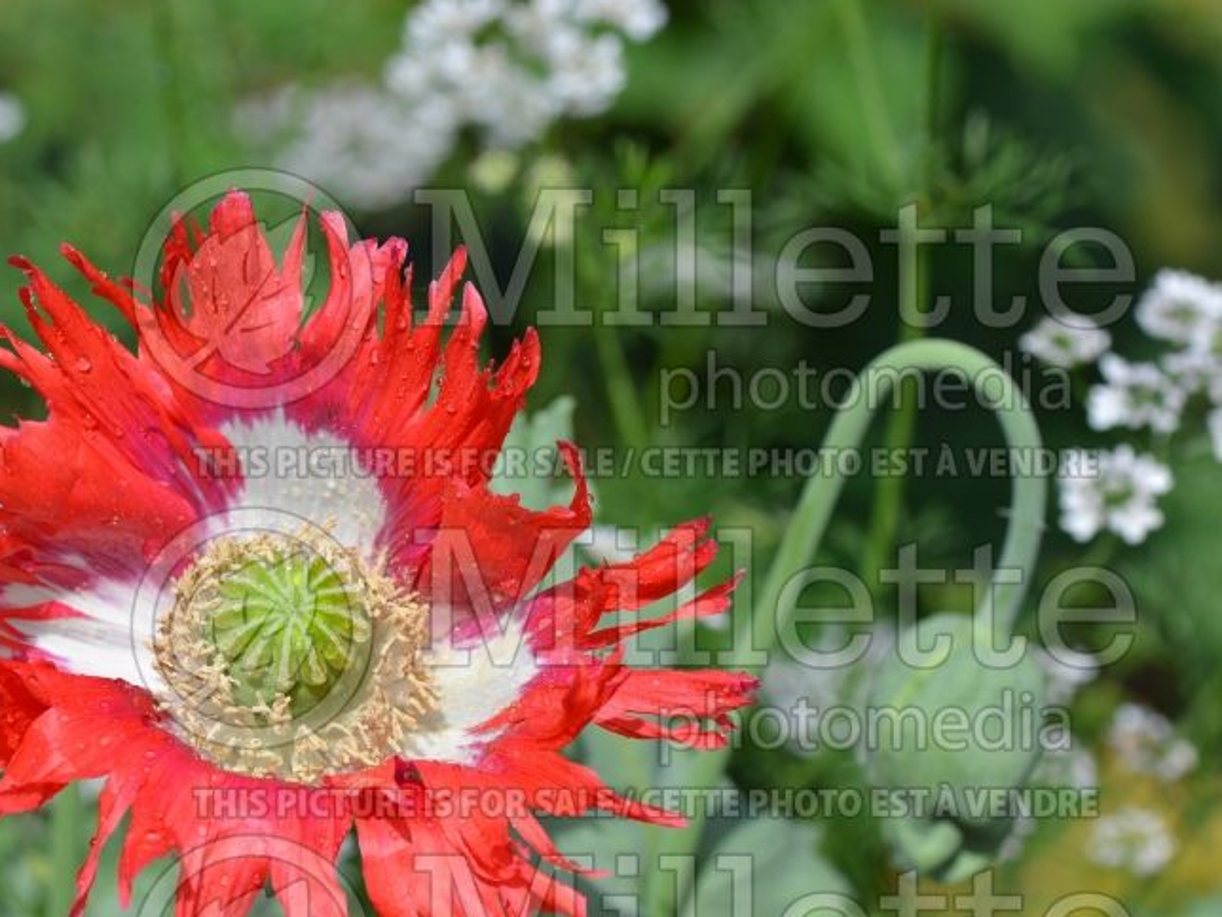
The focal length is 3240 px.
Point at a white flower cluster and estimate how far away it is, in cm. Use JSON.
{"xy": [469, 82], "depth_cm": 41.6}
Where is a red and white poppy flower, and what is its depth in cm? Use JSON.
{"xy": [277, 604], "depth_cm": 33.3}
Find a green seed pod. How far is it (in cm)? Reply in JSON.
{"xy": [953, 743], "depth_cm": 33.1}
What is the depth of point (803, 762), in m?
0.405
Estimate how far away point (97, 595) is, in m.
0.332
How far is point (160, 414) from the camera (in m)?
0.324
